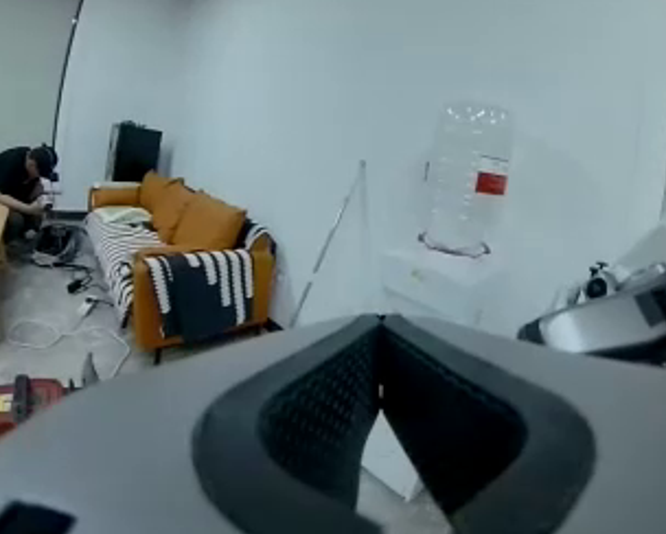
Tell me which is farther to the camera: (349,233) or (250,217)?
(250,217)

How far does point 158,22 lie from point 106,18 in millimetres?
549

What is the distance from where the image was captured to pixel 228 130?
6.933 ft

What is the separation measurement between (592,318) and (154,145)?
3.320 metres

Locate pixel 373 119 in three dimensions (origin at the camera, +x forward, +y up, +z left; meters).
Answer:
(1.273, 0.607, -0.164)

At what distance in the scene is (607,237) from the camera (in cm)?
77.8

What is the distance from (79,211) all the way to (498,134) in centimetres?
382.8

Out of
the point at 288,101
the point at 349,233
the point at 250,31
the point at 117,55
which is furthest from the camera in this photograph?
the point at 117,55

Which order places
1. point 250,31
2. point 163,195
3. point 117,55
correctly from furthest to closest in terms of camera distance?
1. point 117,55
2. point 163,195
3. point 250,31

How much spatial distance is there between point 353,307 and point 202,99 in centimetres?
208.0

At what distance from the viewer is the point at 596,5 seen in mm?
598

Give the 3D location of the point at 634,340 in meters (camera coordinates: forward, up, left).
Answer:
(0.127, -0.046, -0.138)

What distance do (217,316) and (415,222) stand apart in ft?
3.228

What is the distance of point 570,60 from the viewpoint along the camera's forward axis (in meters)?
0.712

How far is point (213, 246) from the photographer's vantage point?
1.723 m

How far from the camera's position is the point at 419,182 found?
1.180 metres

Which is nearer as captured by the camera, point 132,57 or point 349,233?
point 349,233

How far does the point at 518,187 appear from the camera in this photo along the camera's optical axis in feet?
3.048

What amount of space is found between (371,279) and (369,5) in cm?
124.0

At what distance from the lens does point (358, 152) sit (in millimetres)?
1360

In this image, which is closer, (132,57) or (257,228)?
(257,228)

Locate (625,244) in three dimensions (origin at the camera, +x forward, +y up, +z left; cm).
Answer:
(74.7, 0.7, -81.1)

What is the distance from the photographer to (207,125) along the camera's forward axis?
7.712 ft
